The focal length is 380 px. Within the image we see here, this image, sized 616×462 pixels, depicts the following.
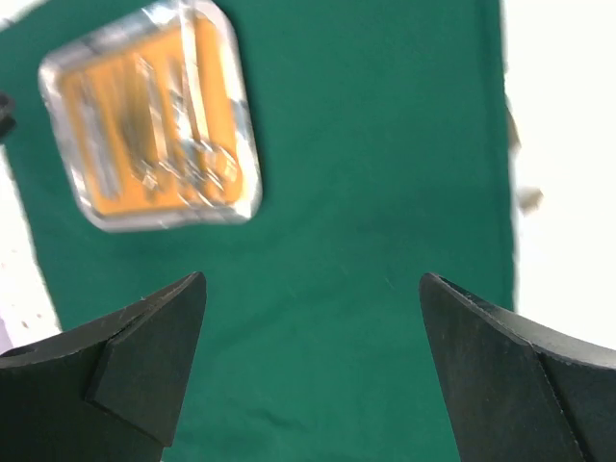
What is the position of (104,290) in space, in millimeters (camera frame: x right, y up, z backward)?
(-274, -69, -486)

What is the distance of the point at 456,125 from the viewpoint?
253mm

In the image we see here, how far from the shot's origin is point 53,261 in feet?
1.722

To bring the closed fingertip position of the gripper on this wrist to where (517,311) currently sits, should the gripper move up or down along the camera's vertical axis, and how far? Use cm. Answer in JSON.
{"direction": "down", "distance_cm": 3.5}

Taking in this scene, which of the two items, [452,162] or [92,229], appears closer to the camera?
[452,162]

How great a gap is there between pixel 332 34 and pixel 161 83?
0.577ft

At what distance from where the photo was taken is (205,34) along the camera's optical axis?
1.031 ft

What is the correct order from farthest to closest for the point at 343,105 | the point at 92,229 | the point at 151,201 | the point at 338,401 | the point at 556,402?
1. the point at 92,229
2. the point at 151,201
3. the point at 338,401
4. the point at 343,105
5. the point at 556,402

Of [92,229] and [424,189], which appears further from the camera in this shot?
[92,229]

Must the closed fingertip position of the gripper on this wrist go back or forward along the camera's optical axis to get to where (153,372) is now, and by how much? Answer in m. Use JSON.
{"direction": "back", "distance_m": 0.048}

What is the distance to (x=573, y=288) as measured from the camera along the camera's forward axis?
0.821 feet

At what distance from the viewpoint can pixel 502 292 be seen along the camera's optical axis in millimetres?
268

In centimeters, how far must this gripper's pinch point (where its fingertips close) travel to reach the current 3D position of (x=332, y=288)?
18.4

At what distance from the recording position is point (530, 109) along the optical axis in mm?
234

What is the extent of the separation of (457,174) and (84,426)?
250mm

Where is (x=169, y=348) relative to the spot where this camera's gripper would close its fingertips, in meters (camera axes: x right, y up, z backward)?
(-0.042, -0.015, 0.037)

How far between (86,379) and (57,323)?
2.025 ft

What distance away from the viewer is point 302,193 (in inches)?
12.52

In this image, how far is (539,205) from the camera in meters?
0.246

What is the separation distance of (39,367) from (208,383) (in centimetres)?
42.0

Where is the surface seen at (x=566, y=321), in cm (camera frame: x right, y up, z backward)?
(17.2, -5.8, -25.7)

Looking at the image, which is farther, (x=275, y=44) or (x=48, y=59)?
(x=48, y=59)

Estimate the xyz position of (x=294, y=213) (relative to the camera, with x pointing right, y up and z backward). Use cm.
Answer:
(-1.9, 2.1, -32.7)

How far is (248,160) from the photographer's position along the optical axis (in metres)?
0.325

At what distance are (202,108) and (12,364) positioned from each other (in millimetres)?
310

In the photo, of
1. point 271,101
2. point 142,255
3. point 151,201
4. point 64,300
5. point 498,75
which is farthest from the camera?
point 64,300

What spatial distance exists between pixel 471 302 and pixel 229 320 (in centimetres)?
32.7
